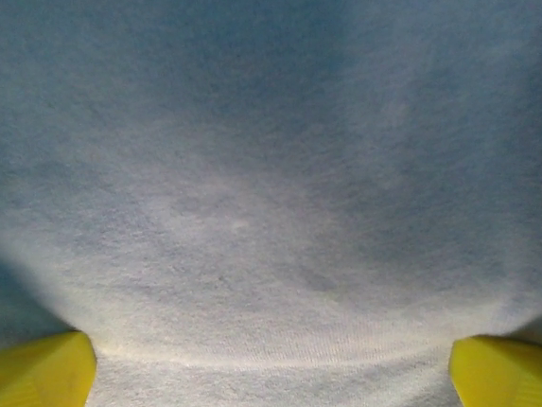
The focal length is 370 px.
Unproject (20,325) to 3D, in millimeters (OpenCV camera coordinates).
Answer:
(-68, 33, 97)

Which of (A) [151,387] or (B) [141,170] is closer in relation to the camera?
(B) [141,170]

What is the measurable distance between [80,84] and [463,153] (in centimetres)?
7.1

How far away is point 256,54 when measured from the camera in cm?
6.2

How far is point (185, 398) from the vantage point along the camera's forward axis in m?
0.105

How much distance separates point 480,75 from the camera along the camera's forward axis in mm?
62

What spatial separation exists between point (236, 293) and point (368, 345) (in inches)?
1.39

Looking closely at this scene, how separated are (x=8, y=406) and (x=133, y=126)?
0.179 feet

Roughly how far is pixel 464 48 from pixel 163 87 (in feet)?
0.167

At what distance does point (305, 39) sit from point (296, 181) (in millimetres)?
25

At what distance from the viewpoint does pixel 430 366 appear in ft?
0.310

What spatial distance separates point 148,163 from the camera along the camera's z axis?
0.240ft

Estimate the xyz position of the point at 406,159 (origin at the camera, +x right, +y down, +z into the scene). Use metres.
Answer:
(0.025, -0.008, 0.069)

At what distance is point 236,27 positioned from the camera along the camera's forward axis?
0.199 feet

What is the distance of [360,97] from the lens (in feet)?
0.212

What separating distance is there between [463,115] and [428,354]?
60mm

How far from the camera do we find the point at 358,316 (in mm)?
87

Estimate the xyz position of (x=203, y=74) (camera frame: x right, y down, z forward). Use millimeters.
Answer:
(-12, -22, 64)

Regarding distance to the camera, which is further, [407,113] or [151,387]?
[151,387]

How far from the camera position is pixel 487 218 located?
7.4 centimetres
